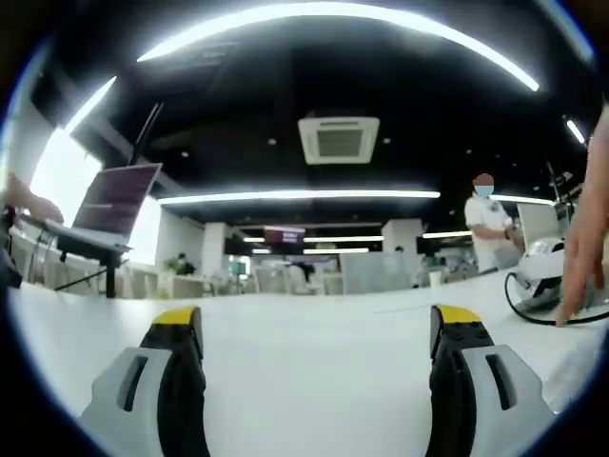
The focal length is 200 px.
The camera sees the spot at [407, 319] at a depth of 0.27 metres.
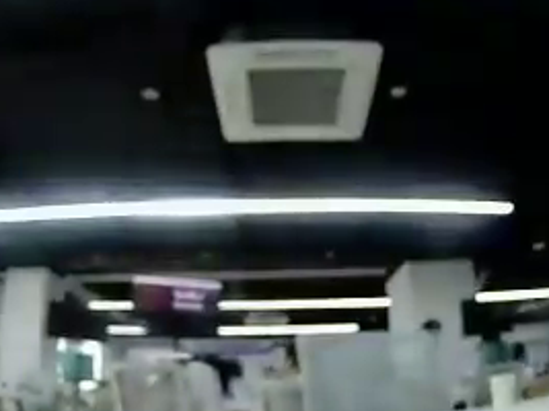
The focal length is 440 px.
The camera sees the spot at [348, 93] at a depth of 2.61 metres.
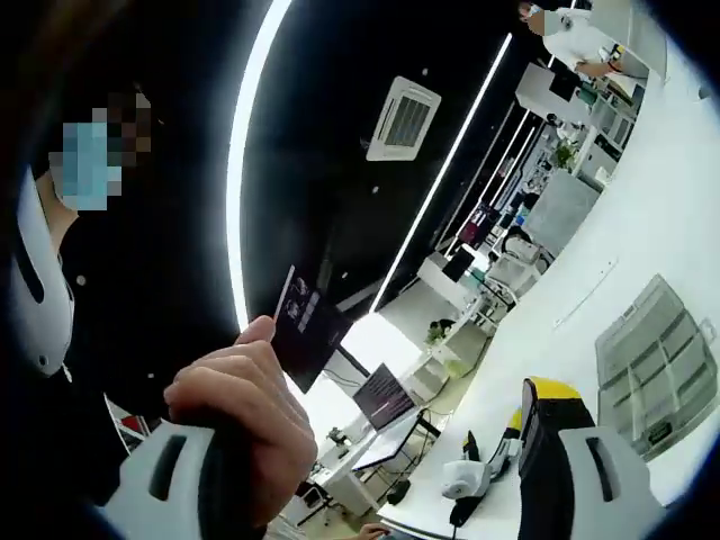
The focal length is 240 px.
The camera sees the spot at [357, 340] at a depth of 5.17 metres.
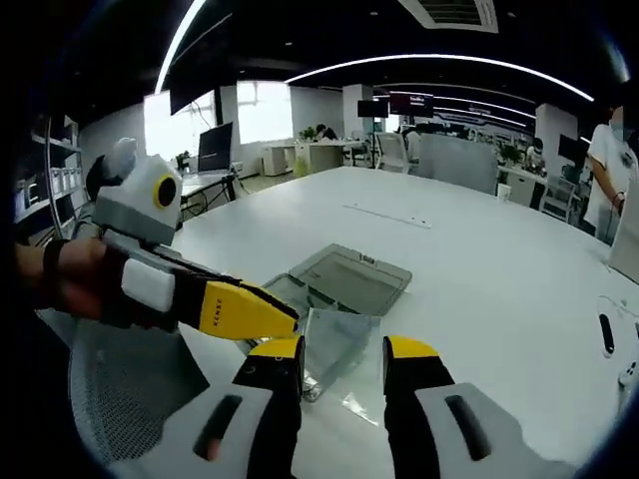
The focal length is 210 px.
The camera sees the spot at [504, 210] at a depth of 0.66 metres.
